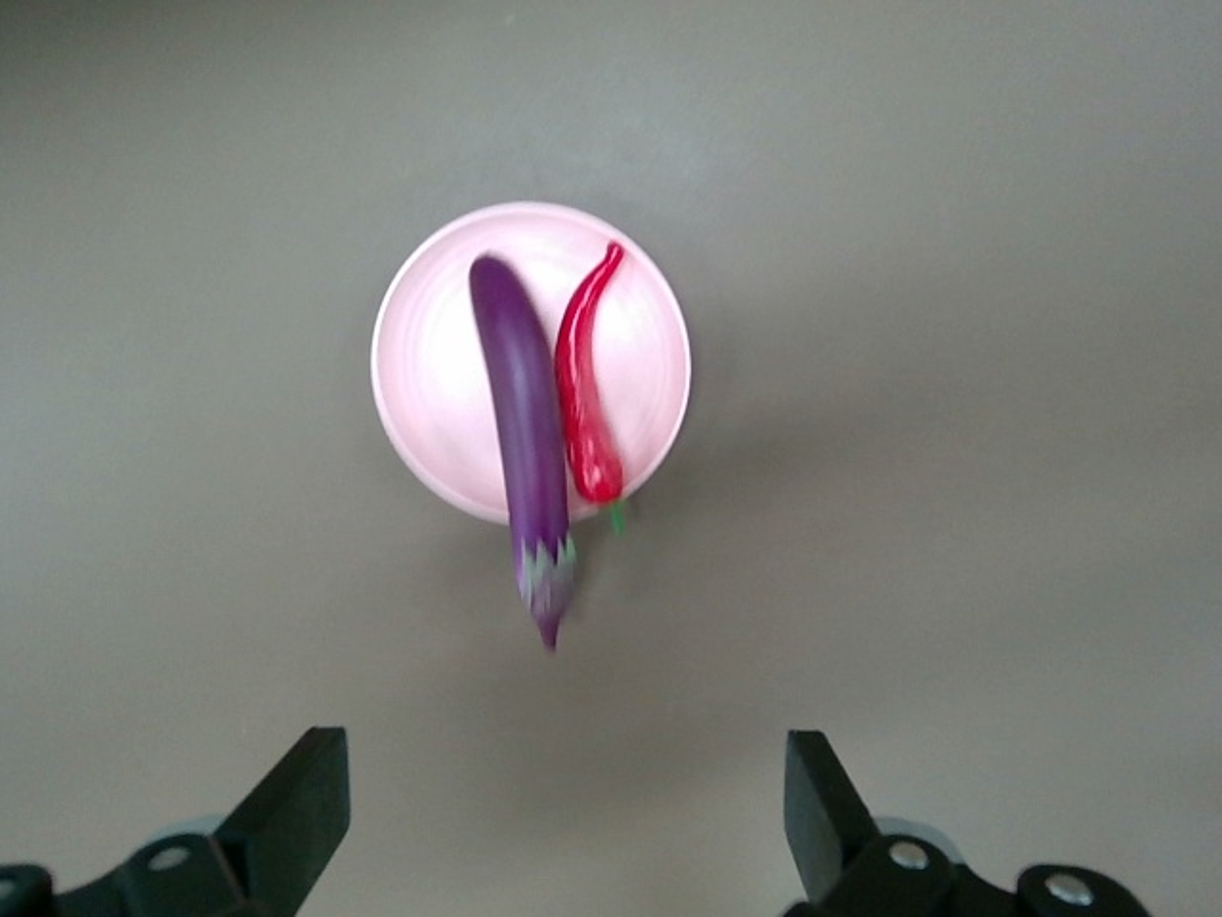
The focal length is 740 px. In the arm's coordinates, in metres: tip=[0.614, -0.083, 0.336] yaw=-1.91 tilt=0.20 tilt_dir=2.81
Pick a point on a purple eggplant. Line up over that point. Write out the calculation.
Purple eggplant: at (516, 348)
Spot straight below the gripper: (598, 423)
Gap right in the image ~ -0.047 m
Gap up in the image ~ 0.051 m
Image right, in the arm's axes = (cos(yaw), sin(yaw)) = (cos(-1.91), sin(-1.91)) = (-0.333, -0.943)
Image up, in the arm's axes = (-sin(yaw), cos(yaw)) = (0.943, -0.333)
Move = gap right * image right + gap up * image up = -0.047 * (-0.333, -0.943) + 0.051 * (0.943, -0.333) = (0.064, 0.027) m
Goal = tip + move = (0.614, -0.083) + (0.064, 0.027) = (0.678, -0.056) m
Length of the move = sqrt(0.064**2 + 0.027**2) = 0.069 m
Already lined up (within 0.02 m)? 0.069 >= 0.02, so no
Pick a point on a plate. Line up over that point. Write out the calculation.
Plate: at (430, 377)
Spot straight below the gripper: (598, 423)
Gap right in the image ~ -0.109 m
Gap up in the image ~ 0.028 m
Image right, in the arm's axes = (cos(yaw), sin(yaw)) = (cos(-1.91), sin(-1.91)) = (-0.333, -0.943)
Image up, in the arm's axes = (-sin(yaw), cos(yaw)) = (0.943, -0.333)
Move = gap right * image right + gap up * image up = -0.109 * (-0.333, -0.943) + 0.028 * (0.943, -0.333) = (0.063, 0.093) m
Goal = tip + move = (0.614, -0.083) + (0.063, 0.093) = (0.677, 0.010) m
Length of the move = sqrt(0.063**2 + 0.093**2) = 0.112 m
Already lined up (within 0.02 m)? 0.112 >= 0.02, so no
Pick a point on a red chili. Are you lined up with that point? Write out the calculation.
Red chili: at (596, 467)
Spot straight below the gripper: (598, 423)
Gap right in the image ~ -0.002 m
Gap up in the image ~ -0.025 m
Image right, in the arm's axes = (cos(yaw), sin(yaw)) = (cos(-1.91), sin(-1.91)) = (-0.333, -0.943)
Image up, in the arm's axes = (-sin(yaw), cos(yaw)) = (0.943, -0.333)
Move = gap right * image right + gap up * image up = -0.002 * (-0.333, -0.943) + (-0.025) * (0.943, -0.333) = (-0.023, 0.010) m
Goal = tip + move = (0.614, -0.083) + (-0.023, 0.010) = (0.591, -0.073) m
Length of the move = sqrt((-0.023)**2 + 0.010**2) = 0.025 m
Lined up (within 0.02 m)? 0.025 >= 0.02, so no
